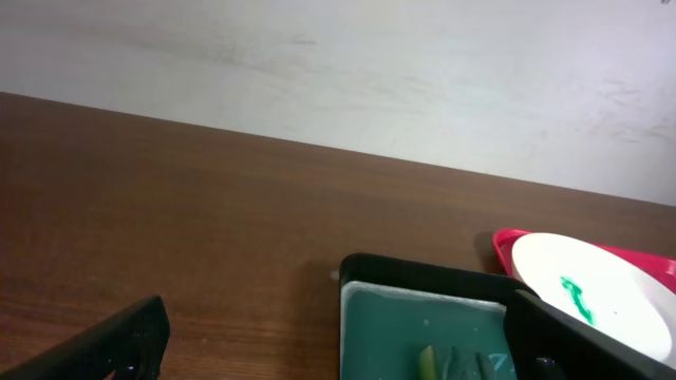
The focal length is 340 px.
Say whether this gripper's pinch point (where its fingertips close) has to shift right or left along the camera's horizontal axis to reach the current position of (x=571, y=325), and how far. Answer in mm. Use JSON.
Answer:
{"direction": "right", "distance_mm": 51}

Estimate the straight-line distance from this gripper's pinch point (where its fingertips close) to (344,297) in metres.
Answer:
0.230

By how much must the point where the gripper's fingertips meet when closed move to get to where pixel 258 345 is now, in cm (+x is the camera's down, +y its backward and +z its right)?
(8.8, -17.2, -6.3)

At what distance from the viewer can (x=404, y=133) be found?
0.630m

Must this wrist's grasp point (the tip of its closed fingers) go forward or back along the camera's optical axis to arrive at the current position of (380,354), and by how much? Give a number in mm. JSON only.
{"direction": "forward", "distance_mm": 180}

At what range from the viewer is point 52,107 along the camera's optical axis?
0.569m

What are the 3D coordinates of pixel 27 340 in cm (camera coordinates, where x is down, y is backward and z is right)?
(10.4, -23.7, -21.7)

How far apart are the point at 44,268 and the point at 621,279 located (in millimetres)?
620

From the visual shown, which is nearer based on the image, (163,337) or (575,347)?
(575,347)

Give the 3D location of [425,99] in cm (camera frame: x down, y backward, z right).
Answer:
(-16.0, -59.8, 14.9)

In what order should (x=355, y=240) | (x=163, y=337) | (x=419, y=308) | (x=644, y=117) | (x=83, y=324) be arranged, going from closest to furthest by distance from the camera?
1. (x=163, y=337)
2. (x=83, y=324)
3. (x=419, y=308)
4. (x=355, y=240)
5. (x=644, y=117)

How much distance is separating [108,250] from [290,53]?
394 millimetres

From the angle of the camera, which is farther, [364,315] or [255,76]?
[255,76]

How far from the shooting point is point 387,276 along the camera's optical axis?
33.1 centimetres

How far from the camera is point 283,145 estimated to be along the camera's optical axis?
0.612m

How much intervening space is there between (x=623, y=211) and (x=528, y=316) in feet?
2.420

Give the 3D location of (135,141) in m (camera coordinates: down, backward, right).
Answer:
(-0.075, -0.520, -0.311)

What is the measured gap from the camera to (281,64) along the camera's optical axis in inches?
22.34

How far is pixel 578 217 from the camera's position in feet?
1.903

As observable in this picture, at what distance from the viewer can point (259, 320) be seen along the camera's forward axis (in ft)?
0.944

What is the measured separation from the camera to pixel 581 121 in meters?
0.618

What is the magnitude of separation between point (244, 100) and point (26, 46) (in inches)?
13.87

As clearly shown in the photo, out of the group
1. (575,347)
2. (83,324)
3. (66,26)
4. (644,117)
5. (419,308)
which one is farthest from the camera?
(644,117)

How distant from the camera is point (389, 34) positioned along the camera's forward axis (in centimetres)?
54.4

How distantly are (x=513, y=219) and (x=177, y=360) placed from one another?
494 mm

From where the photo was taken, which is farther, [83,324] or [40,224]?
[40,224]

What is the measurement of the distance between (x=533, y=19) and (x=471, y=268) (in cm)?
41.1
